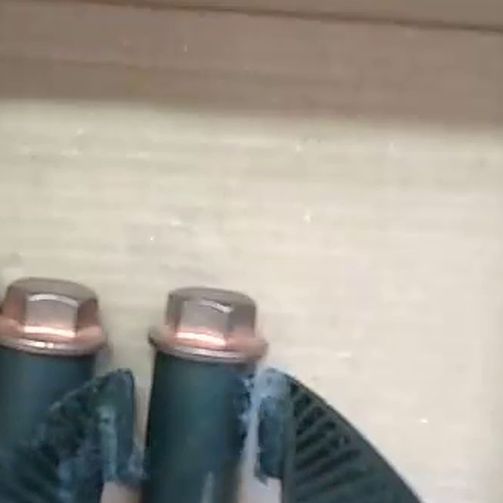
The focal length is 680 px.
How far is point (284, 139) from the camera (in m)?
0.13
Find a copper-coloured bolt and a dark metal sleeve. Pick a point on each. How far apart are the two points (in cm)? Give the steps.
Copper-coloured bolt: at (47, 316), depth ≈ 11.4 cm
Dark metal sleeve: at (199, 400), depth ≈ 11.5 cm
Difference in the image plane ≈ 2.9 cm
Depth difference = 11.5 − 11.4 = 0.1 cm
Distance = √(difference in the image plane² + depth difference²) = √(2.9² + 0.1²) = 2.9 cm
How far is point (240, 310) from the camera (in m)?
0.12
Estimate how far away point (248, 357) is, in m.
0.12
